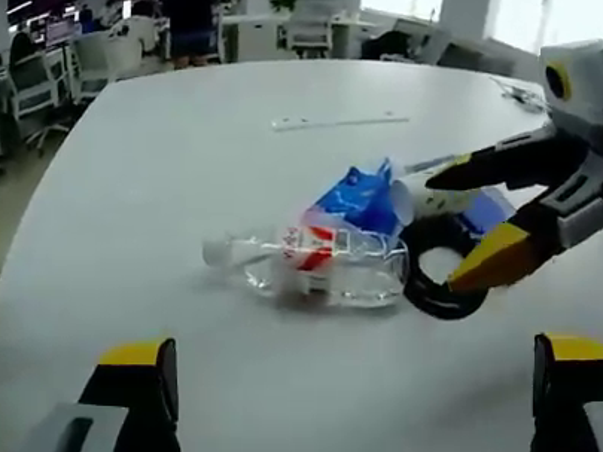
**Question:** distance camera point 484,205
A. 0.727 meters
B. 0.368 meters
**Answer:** B

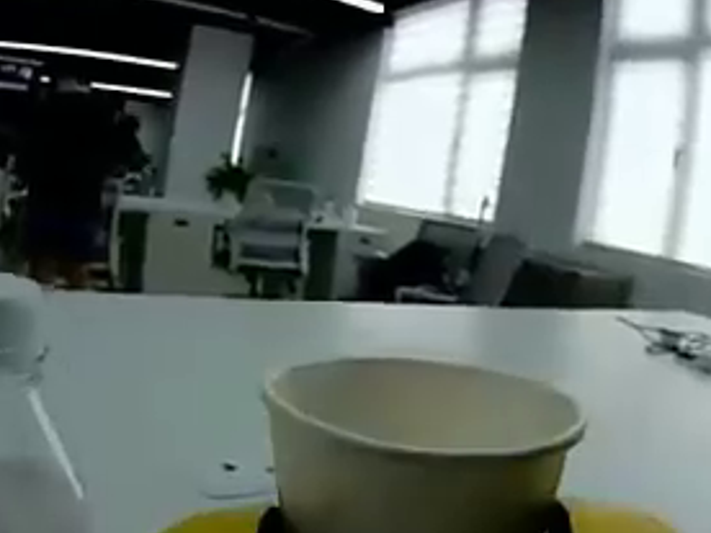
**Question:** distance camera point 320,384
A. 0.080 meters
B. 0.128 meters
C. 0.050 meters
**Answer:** B

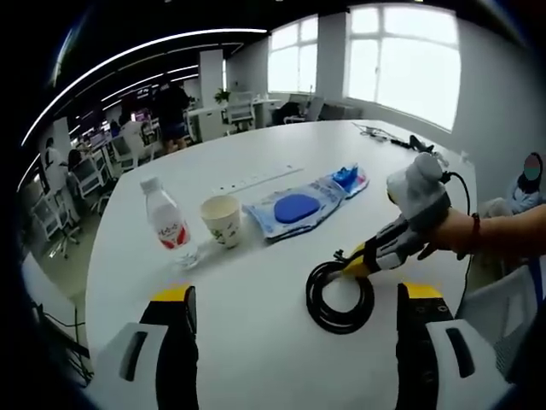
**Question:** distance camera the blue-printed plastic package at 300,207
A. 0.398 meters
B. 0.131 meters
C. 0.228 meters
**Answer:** A

